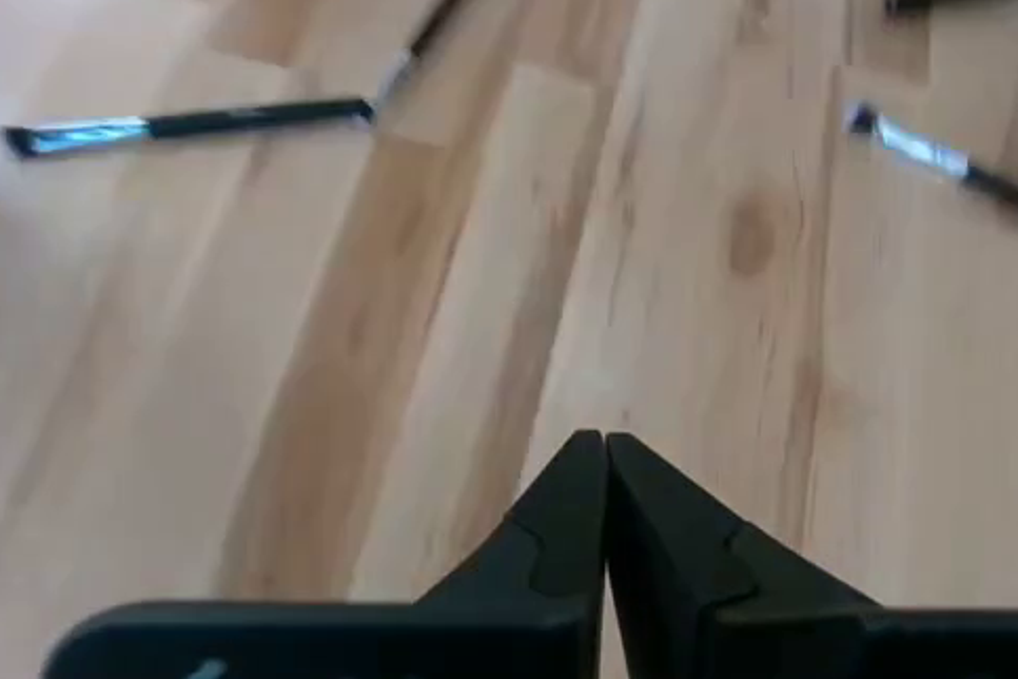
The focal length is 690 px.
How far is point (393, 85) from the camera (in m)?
0.276
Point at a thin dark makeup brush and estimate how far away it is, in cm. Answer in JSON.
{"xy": [51, 140], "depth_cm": 25.6}
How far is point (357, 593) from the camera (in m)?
0.215
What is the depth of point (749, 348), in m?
0.252
